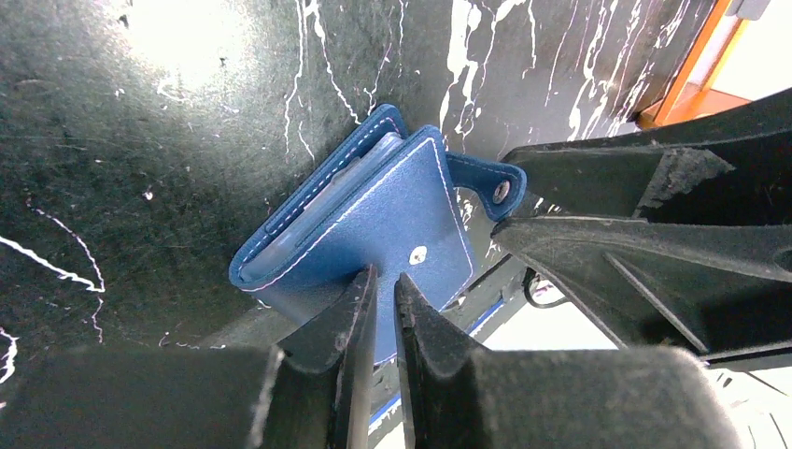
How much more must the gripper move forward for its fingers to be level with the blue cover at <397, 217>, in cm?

1.0 centimeters

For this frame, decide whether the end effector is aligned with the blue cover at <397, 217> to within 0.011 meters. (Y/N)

N

